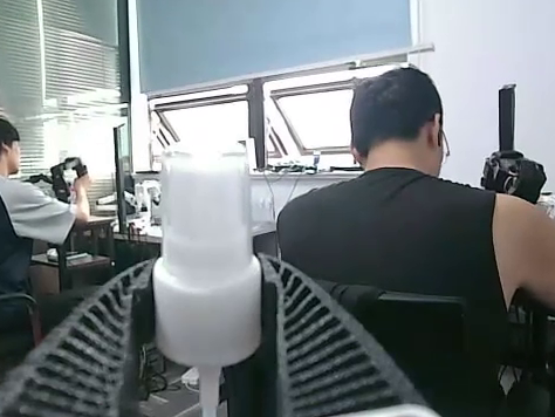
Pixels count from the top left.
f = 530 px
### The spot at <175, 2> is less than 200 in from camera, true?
yep

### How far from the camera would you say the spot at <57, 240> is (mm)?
Relative to the camera, the spot at <57, 240> sits at a depth of 1855 mm.

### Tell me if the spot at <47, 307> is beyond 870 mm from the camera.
yep

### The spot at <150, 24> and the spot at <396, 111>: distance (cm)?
The Euclidean distance from the spot at <150, 24> to the spot at <396, 111> measures 263.0 cm.

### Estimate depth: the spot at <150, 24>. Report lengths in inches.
From where the picture was taken, the spot at <150, 24> is about 125.1 in away.

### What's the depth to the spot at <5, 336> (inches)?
The z-distance from the camera to the spot at <5, 336> is 68.4 in.

